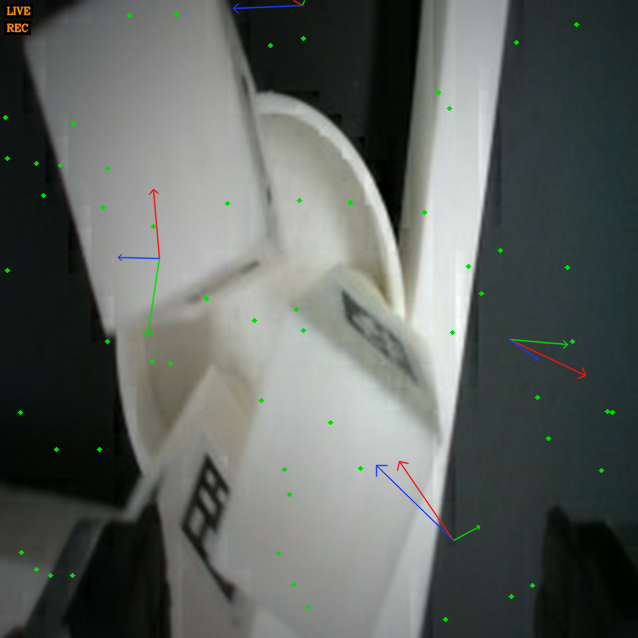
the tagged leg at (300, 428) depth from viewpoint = 9.0 centimeters
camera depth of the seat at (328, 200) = 17.4 centimeters
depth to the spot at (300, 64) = 17.7 centimeters
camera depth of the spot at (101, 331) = 18.5 centimeters
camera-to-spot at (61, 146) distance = 8.8 centimeters
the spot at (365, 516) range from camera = 9.4 centimeters
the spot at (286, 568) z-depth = 9.5 centimeters
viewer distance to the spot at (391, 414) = 9.0 centimeters
